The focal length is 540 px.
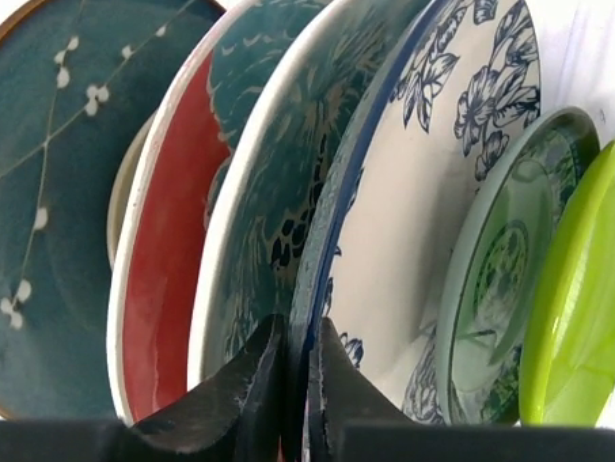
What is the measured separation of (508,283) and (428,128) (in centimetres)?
9.0

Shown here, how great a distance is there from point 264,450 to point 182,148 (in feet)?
0.270

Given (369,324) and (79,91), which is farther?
(79,91)

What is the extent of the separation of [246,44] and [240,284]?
72 mm

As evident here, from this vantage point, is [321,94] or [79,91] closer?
[321,94]

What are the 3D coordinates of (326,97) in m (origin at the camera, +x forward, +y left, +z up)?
(0.157, -0.006, 0.039)

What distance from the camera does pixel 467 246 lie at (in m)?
0.181

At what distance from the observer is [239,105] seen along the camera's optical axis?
16.4 centimetres

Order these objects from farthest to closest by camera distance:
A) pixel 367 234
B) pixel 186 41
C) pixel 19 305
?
1. pixel 186 41
2. pixel 19 305
3. pixel 367 234

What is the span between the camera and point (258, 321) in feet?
0.504

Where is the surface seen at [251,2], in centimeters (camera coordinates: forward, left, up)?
(15.6, 1.6, 6.5)

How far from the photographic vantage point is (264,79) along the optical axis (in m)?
0.173

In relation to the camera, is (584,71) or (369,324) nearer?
(369,324)

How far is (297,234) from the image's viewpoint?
0.165 m

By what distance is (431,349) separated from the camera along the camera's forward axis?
0.218 m

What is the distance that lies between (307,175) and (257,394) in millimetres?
86

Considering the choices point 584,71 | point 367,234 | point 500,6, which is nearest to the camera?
point 367,234

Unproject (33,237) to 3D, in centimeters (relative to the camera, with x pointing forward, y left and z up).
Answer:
(21.6, 11.0, -0.3)

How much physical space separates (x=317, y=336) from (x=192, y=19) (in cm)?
18.7

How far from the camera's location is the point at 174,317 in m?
0.146

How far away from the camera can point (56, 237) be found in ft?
0.740

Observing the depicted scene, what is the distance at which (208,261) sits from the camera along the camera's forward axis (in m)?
0.125

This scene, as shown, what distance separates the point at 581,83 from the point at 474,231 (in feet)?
0.506
